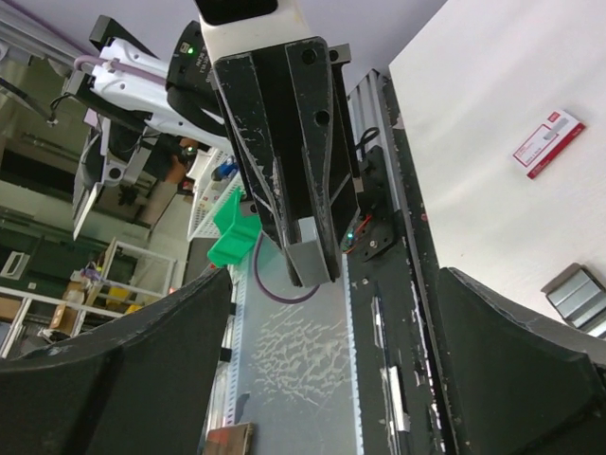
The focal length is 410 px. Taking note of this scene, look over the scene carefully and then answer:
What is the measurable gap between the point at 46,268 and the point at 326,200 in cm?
529.7

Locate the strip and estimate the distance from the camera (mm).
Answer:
(313,261), 183 mm

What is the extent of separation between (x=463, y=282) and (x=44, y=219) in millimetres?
5537

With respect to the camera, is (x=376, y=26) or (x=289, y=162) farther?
(x=376, y=26)

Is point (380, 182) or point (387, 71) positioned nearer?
point (380, 182)

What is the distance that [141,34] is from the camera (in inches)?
28.92

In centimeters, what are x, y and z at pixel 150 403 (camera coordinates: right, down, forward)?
(-3.1, 3.6, 8.6)

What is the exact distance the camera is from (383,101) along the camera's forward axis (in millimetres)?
726

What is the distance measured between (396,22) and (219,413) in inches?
32.03

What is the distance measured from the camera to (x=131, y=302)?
4.435 meters

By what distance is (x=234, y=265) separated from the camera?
1.038 metres

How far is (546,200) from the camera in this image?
0.379 metres

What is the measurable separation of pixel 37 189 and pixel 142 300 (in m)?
1.793

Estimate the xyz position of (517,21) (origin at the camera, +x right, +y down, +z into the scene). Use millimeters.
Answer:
(273, -262, 497)

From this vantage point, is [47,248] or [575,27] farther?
[47,248]

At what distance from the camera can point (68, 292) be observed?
4.330m

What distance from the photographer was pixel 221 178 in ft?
3.945

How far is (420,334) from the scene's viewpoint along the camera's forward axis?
1.494 ft

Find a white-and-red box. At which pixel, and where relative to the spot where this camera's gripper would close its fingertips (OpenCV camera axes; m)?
(548, 143), offset (0.233, -0.101, 0.237)
